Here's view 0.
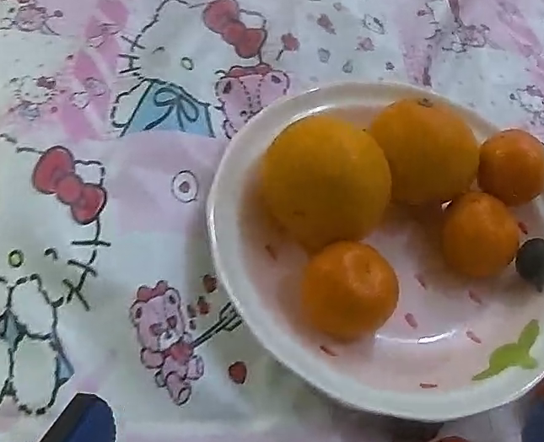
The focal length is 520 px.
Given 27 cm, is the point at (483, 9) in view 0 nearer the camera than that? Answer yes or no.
no
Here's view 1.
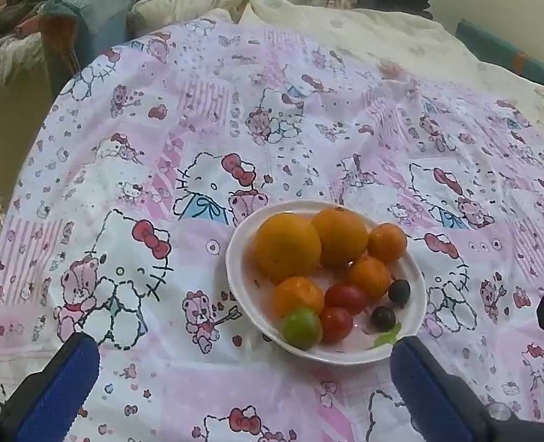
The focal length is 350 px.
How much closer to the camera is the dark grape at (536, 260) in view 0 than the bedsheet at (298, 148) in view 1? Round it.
22 cm
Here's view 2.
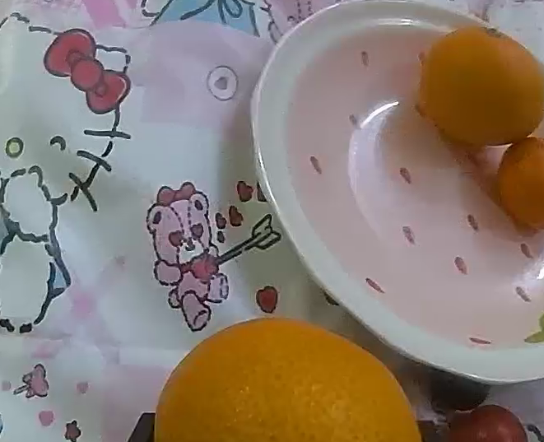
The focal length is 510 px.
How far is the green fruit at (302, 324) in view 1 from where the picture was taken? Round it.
25 cm
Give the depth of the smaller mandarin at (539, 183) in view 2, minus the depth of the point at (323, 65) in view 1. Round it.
-53 cm
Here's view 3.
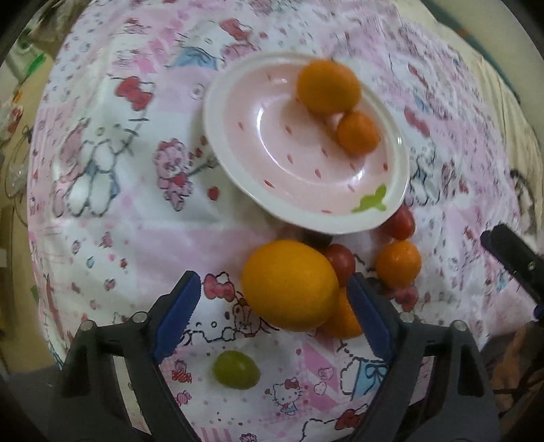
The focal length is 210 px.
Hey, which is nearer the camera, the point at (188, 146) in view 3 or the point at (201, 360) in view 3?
the point at (201, 360) in view 3
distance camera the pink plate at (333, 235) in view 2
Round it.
20 cm
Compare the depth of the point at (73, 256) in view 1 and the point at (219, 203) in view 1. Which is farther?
the point at (219, 203) in view 1
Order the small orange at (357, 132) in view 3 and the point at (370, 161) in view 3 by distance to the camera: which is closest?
the small orange at (357, 132) in view 3
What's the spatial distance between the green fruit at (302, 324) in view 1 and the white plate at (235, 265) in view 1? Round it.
9 cm
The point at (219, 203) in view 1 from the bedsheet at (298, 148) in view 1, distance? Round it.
15 cm
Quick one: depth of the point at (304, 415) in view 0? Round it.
21 cm
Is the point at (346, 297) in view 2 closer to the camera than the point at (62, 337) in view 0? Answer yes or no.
yes
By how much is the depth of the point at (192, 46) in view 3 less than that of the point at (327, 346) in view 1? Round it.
11 cm
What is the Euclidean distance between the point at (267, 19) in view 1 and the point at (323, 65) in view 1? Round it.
25 cm
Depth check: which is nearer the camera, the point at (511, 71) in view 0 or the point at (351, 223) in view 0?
the point at (351, 223) in view 0
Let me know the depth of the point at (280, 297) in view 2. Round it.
19 cm
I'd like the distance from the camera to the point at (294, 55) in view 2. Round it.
22 cm
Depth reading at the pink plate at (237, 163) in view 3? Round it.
14 cm
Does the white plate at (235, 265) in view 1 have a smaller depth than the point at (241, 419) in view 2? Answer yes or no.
no
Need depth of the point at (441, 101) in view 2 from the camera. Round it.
22 cm
